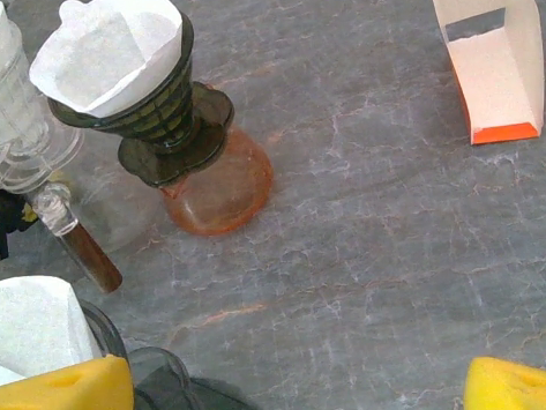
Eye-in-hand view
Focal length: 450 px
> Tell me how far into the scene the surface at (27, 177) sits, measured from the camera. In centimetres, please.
35.5
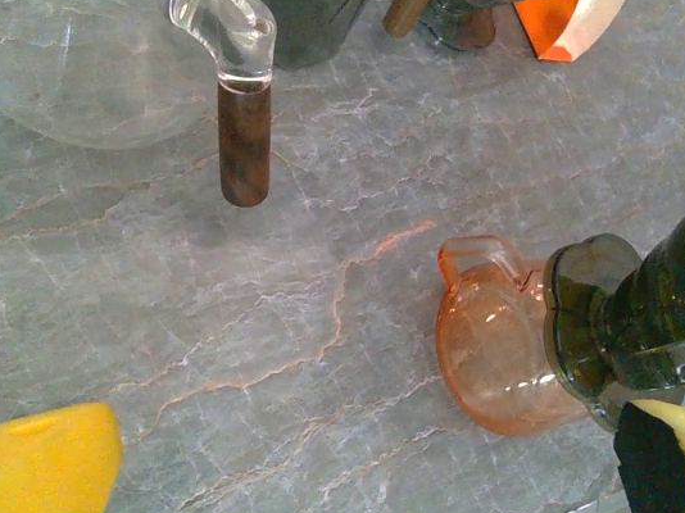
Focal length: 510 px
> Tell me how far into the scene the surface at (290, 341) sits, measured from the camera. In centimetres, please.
26.0
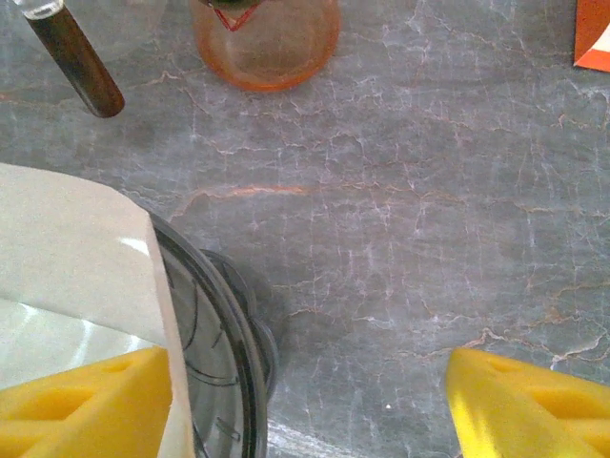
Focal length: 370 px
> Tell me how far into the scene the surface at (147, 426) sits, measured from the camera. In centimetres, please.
8.0
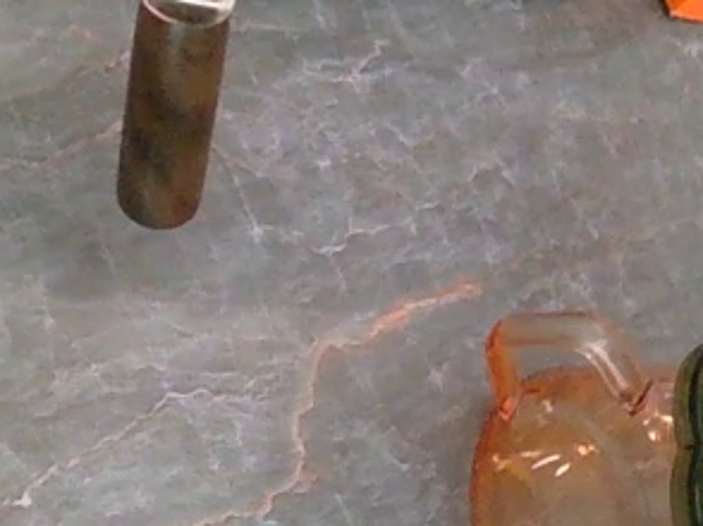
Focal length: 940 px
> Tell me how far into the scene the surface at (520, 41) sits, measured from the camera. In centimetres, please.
40.4
